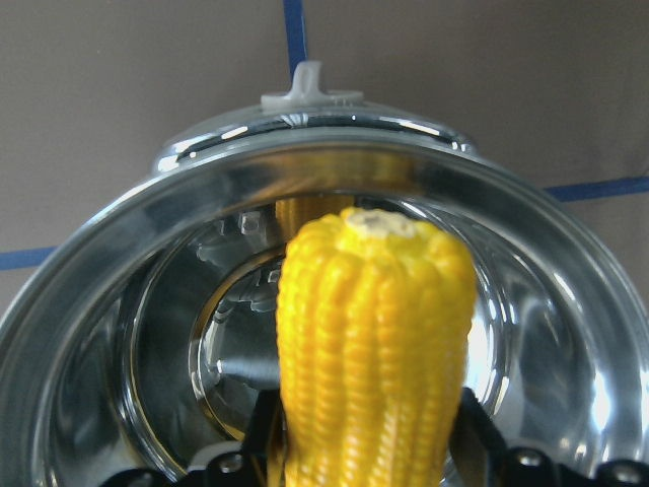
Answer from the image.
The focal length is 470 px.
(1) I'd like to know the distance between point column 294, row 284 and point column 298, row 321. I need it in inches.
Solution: 0.4in
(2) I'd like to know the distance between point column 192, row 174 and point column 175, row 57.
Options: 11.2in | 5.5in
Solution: 5.5in
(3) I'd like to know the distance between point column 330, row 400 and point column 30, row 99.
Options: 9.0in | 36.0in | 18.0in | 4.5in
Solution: 9.0in
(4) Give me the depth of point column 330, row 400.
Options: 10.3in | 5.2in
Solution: 5.2in
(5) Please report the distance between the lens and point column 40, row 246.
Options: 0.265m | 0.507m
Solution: 0.265m
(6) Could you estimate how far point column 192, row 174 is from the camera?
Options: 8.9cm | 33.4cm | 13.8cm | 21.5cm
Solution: 13.8cm
